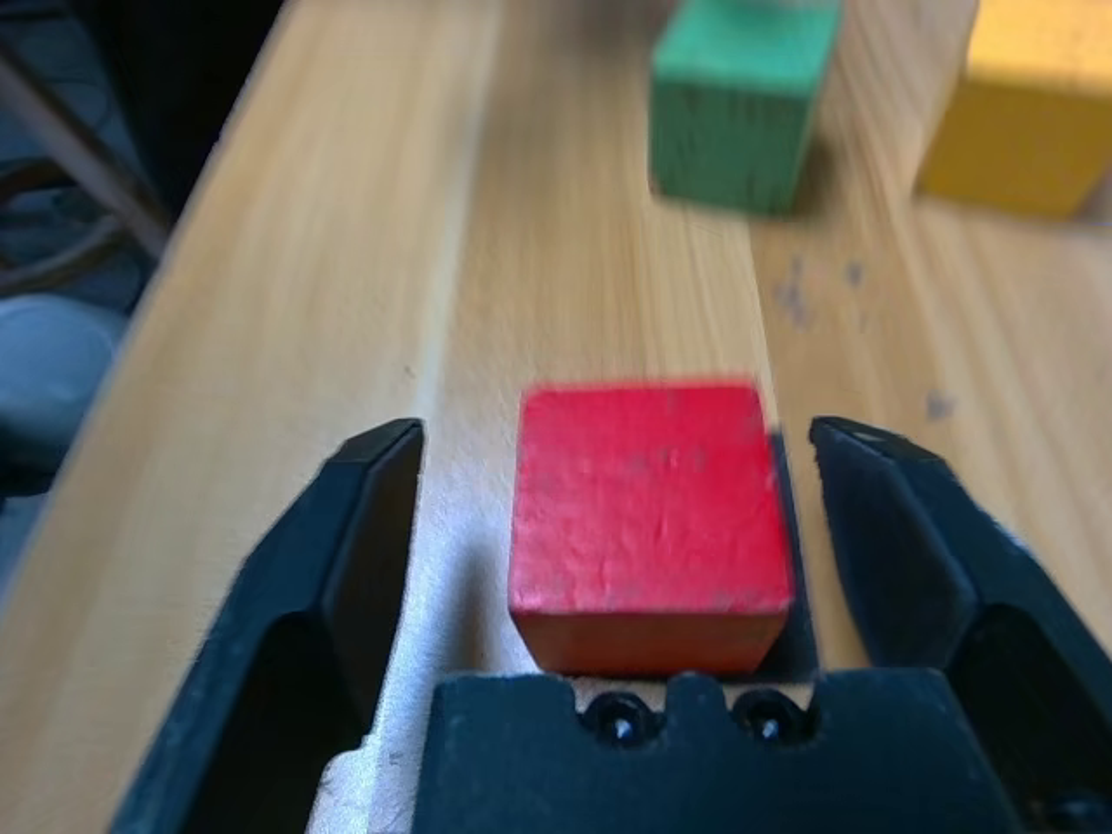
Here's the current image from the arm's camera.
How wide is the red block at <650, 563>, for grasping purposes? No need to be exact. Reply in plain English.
The red block at <650, 563> is approximately 0.04 meters in width.

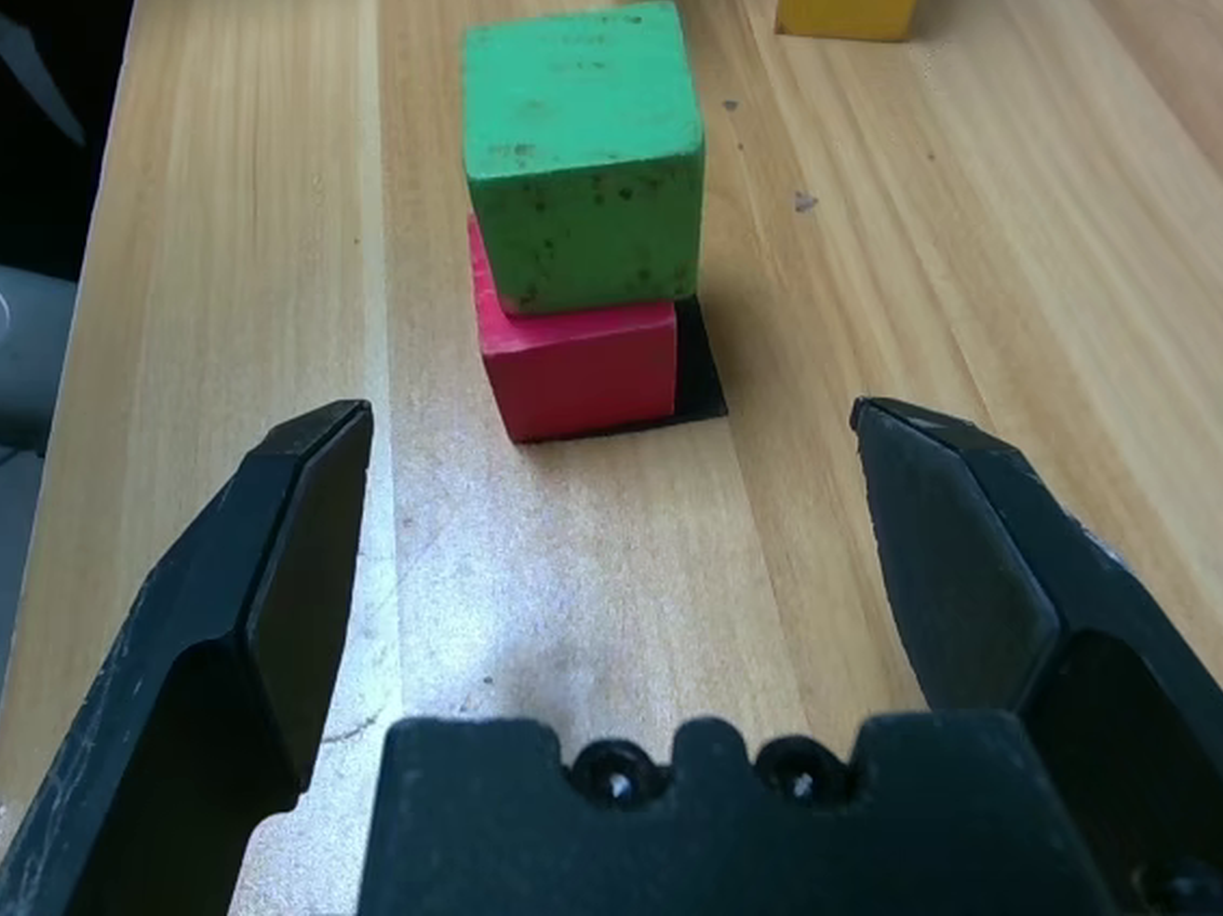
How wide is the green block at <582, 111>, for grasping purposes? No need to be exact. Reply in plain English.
The green block at <582, 111> is approximately 0.04 meters in width.

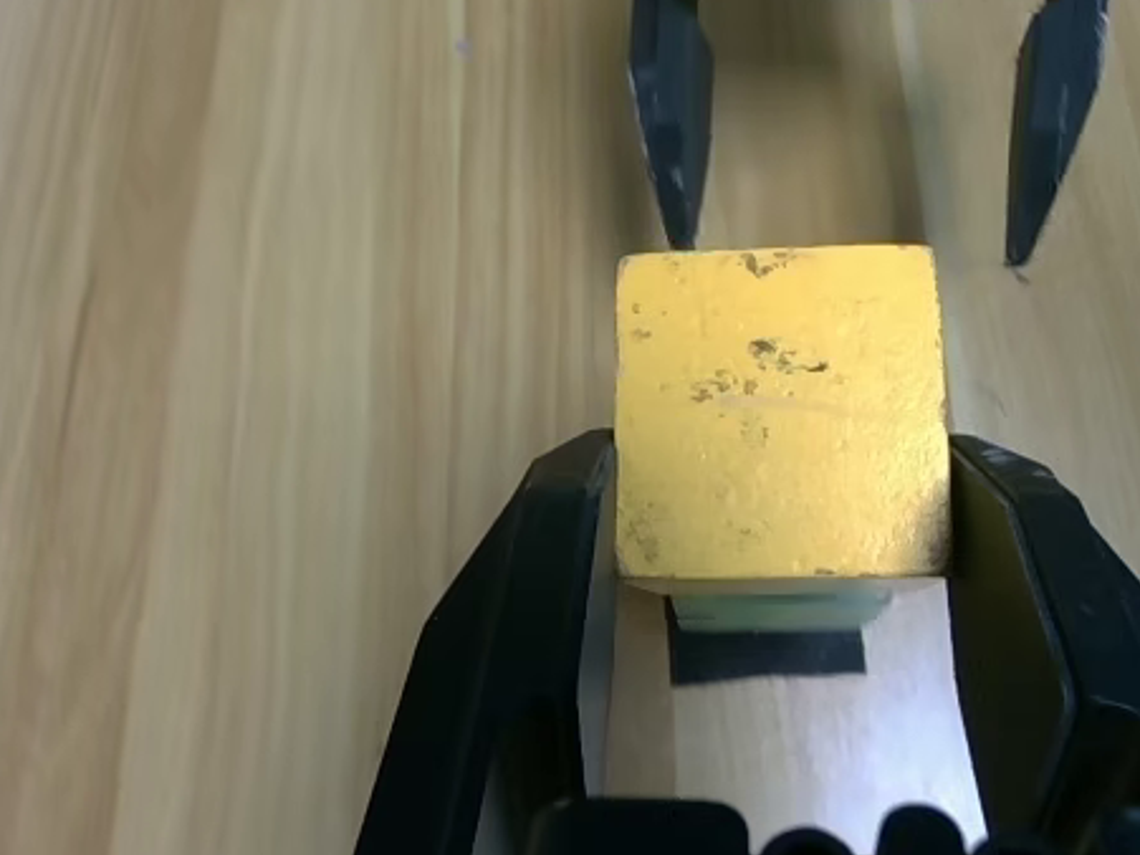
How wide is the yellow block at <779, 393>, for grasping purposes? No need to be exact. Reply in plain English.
The yellow block at <779, 393> is approximately 0.04 meters in width.

